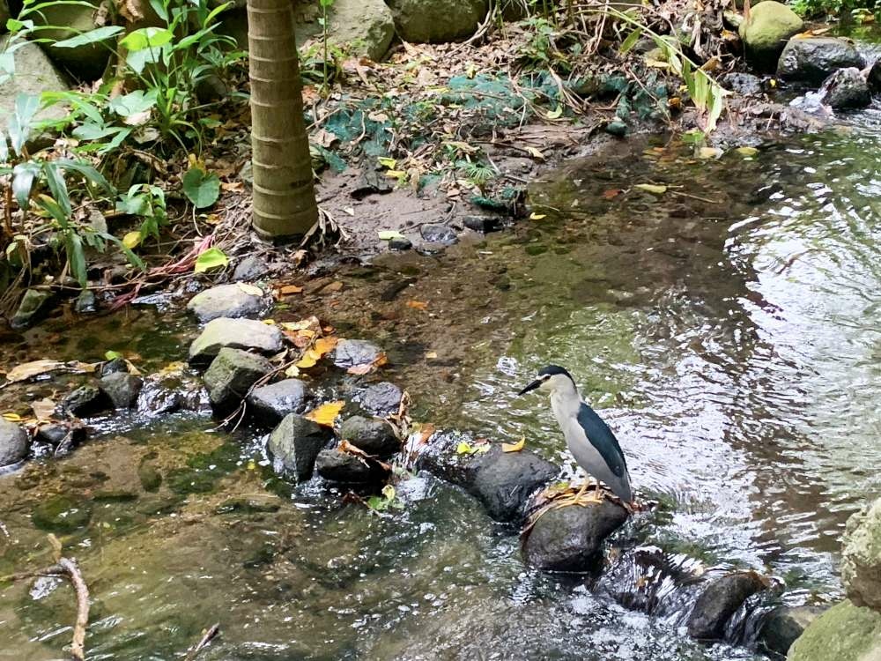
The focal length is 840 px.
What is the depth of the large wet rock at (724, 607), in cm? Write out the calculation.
Edges: (752, 571), (691, 636)
Real span: about 32.9 cm
Apparent span = sqrt((752 - 691)^2 + (636 - 571)^2) = 89 px
Distance from the camera = focal length * real span / apparent span = 840 * 32.9 / 89 = 310.5 cm
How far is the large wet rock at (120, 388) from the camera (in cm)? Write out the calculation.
Edges: (98, 385), (142, 385)
Real span: about 24.4 cm
Apparent span = 142 - 98 = 44 px
Distance from the camera = focal length * real span / apparent span = 840 * 24.4 / 44 = 465.8 cm
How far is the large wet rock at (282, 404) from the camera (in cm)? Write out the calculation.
Edges: (249, 415), (307, 385)
Real span: about 34.1 cm
Apparent span = sqrt((307 - 249)^2 + (415 - 385)^2) = 65 px
Distance from the camera = focal length * real span / apparent span = 840 * 34.1 / 65 = 440.7 cm
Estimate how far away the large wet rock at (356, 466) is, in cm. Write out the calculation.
Edges: (316, 458), (386, 478)
Real span: about 34.6 cm
Apparent span = sqrt((386 - 316)^2 + (478 - 458)^2) = 73 px
Distance from the camera = focal length * real span / apparent span = 840 * 34.6 / 73 = 398.1 cm
